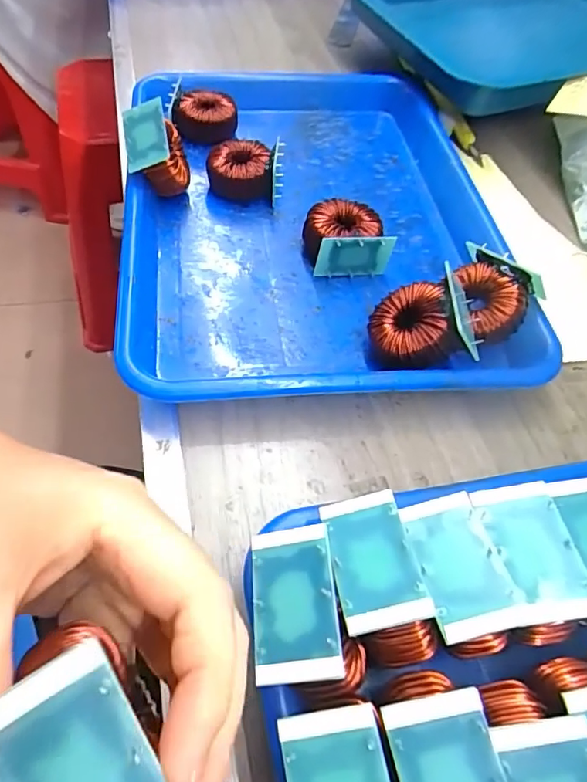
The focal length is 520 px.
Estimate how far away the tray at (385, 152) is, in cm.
36.8
